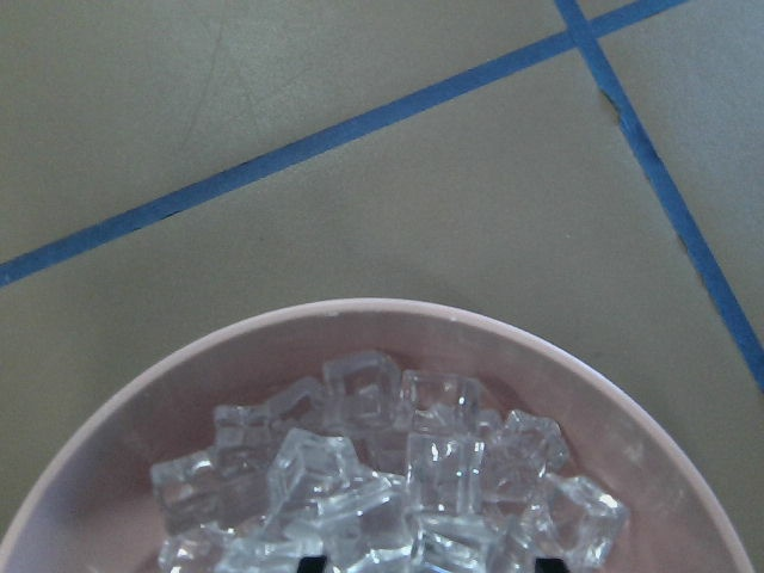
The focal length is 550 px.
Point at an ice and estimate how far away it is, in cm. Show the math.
Pixel: (444, 464)
Opposite edges: (442, 511), (445, 437)
Size in the image = sqrt((445 - 442)^2 + (511 - 437)^2) = 74 px
True size: about 2.3 cm
Depth = focal length * true size / size in the image = 550 * 2.3 / 74 = 17.1 cm
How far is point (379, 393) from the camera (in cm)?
18.7
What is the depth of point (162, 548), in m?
0.191
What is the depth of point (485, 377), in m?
0.181
